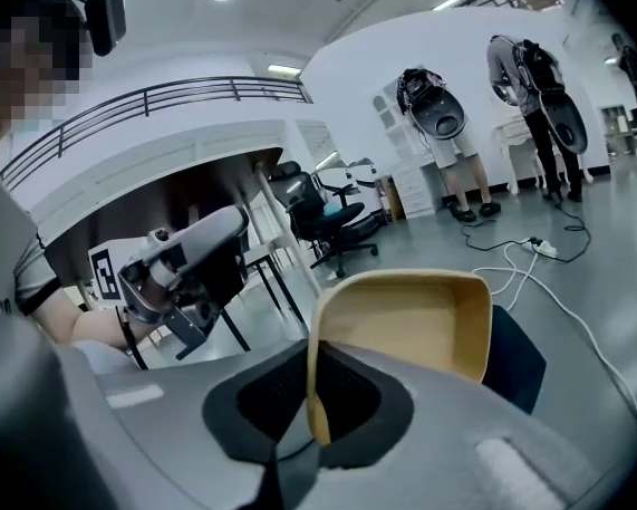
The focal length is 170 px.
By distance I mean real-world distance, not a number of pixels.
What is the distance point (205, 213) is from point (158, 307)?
745mm

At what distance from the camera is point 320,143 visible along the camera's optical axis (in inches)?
175.92

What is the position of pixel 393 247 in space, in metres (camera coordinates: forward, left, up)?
(1.361, -0.631, 0.068)

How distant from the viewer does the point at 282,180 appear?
4.961 ft

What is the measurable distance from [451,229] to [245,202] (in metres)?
1.487

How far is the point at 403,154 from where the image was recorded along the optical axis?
203.0cm

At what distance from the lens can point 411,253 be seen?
3.562 ft

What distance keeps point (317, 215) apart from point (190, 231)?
1572 millimetres

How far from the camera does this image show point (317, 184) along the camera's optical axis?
2015 mm

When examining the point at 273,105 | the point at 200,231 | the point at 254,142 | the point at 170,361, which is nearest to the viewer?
the point at 200,231

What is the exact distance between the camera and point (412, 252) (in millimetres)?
1097

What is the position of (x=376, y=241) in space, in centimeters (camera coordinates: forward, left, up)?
(170.4, -60.3, 14.1)

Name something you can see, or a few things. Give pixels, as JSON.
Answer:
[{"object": "container", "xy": [404, 320]}]

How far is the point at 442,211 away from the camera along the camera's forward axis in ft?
5.673

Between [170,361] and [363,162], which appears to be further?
[363,162]

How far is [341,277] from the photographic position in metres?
1.221

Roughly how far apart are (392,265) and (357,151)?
2.379 metres

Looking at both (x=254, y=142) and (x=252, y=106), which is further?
(x=254, y=142)
